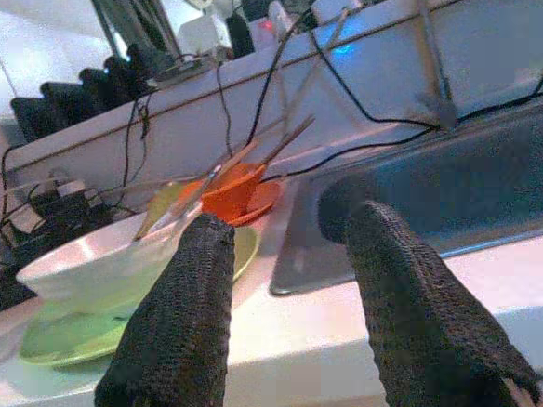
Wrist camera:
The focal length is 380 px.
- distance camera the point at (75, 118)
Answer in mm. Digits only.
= 785
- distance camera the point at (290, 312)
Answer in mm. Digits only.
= 245
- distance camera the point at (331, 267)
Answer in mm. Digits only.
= 286
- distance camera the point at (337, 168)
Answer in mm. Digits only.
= 621
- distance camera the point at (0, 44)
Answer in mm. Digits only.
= 867
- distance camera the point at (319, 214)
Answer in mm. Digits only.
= 467
